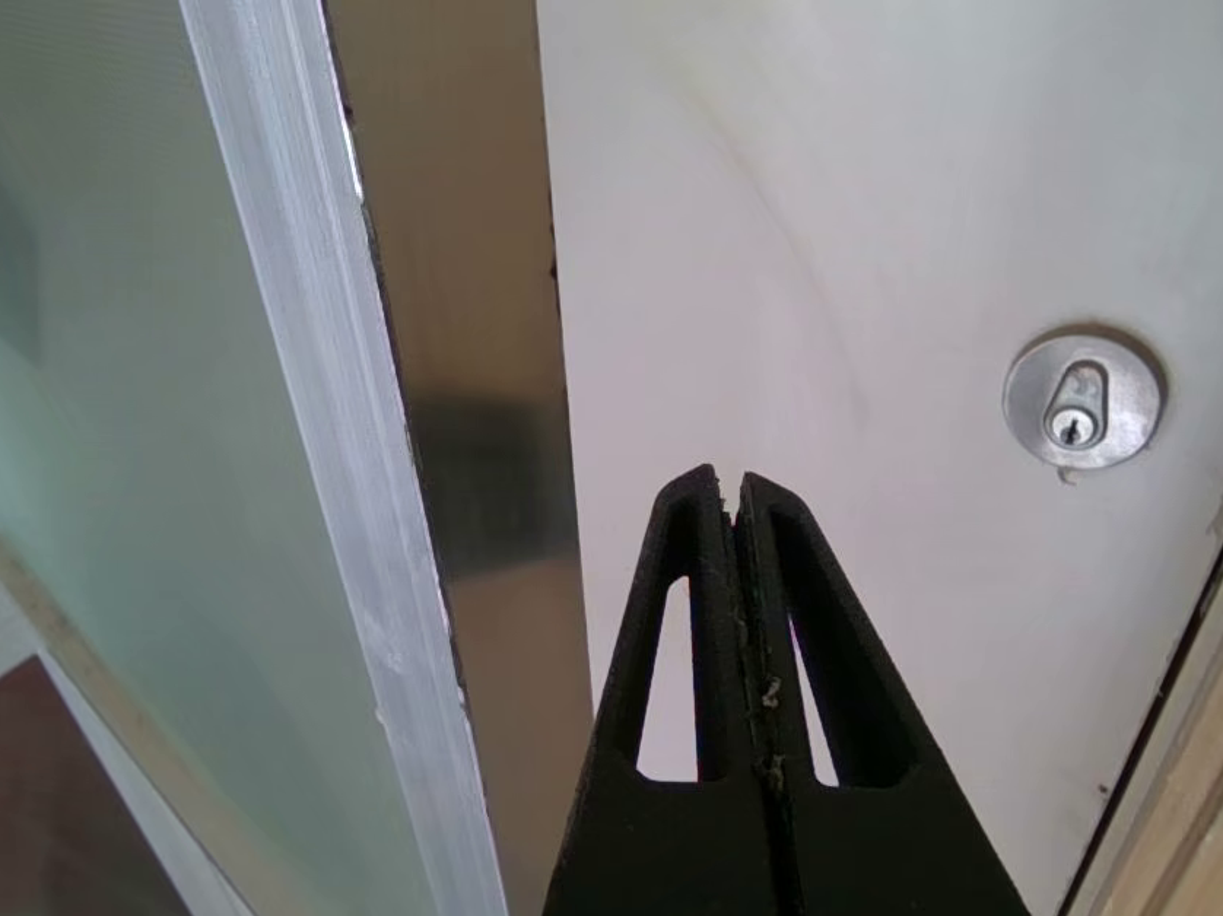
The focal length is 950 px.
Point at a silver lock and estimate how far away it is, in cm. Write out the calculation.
Location: (1083, 397)
Edge pixels: (1082, 328), (1082, 468)
Size in pixels = 468 - 328 = 140 px
Real size: about 4.5 cm
Depth = focal length * real size / size in pixels = 950 * 4.5 / 140 = 30.5 cm
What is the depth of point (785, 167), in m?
0.313
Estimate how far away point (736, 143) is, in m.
0.319
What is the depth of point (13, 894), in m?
0.716
